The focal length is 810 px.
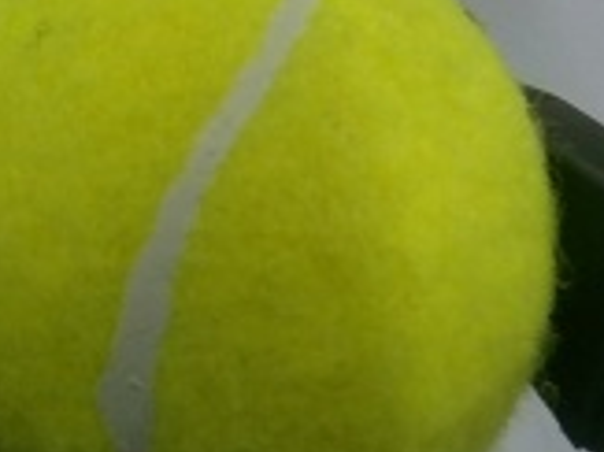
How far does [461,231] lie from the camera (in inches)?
2.71

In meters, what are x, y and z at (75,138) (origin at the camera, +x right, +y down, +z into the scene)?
(-0.017, -0.007, 0.059)

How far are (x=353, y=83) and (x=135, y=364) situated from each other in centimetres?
2.8

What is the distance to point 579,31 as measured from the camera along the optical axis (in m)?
0.28

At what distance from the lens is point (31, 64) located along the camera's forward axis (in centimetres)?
6.1

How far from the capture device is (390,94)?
6.7cm

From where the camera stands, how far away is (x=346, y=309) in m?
0.06

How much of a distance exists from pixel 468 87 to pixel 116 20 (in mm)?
31

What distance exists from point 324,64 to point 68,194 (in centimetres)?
2.2

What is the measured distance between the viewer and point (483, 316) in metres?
0.07

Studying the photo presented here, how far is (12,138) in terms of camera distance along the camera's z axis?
60 millimetres

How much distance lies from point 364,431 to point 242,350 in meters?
0.01

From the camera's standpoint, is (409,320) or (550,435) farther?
(550,435)

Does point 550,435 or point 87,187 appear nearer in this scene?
point 87,187

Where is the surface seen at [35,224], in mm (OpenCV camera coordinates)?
(-20, 0, 60)

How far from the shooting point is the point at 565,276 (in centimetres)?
9.0

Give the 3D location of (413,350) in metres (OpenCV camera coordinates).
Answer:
(0.008, 0.009, 0.066)

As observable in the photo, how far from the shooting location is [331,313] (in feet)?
0.21

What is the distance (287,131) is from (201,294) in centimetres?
1.4

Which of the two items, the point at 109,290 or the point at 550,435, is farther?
the point at 550,435

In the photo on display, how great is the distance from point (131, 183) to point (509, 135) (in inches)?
1.36
